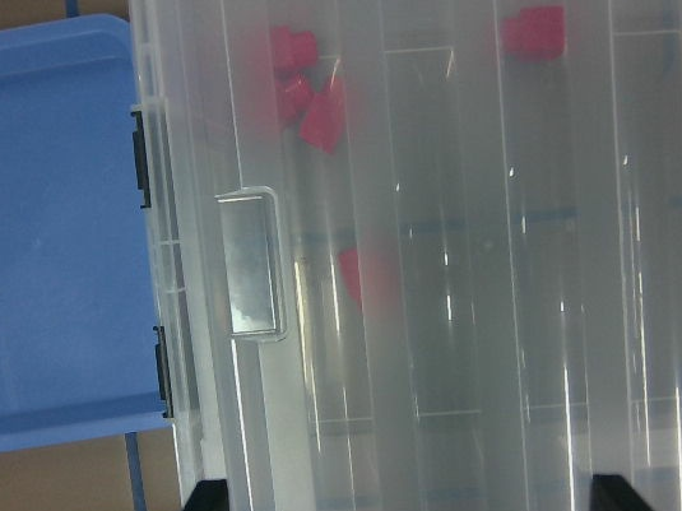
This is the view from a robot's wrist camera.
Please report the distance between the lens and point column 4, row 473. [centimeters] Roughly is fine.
52 centimeters.
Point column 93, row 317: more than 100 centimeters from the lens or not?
No.
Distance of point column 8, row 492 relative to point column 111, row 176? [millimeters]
293 millimeters.
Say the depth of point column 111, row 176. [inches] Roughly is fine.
20 inches.
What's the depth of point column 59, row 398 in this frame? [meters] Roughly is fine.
0.51 meters.
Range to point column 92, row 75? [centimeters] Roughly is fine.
50 centimeters.
